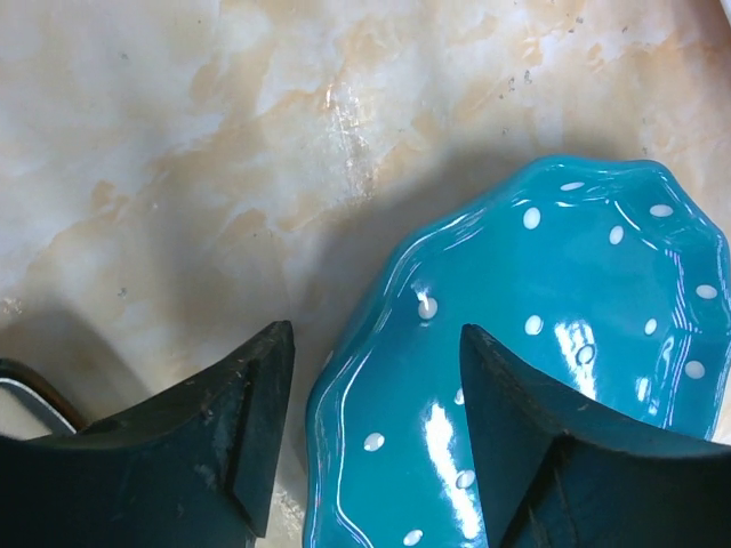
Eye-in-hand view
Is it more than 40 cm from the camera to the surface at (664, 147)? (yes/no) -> No.
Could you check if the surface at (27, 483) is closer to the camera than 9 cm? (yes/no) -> Yes.
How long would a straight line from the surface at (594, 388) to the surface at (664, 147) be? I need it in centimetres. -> 10.4
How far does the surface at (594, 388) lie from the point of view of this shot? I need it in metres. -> 0.206
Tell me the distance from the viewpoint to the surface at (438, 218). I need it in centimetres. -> 16.5
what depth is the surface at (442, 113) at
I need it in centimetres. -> 15.6
